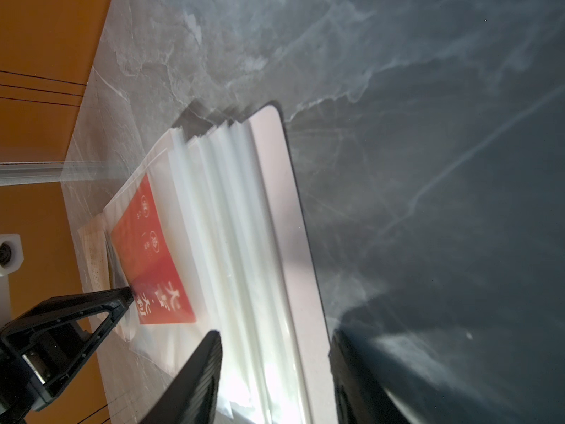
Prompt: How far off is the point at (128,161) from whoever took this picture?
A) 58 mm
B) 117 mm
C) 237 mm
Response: C)

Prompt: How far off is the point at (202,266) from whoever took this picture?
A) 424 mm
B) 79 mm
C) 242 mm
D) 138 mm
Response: D)

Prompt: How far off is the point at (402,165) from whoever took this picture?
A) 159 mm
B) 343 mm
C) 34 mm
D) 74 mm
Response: D)

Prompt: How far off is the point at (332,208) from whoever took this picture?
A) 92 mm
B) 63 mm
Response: A)

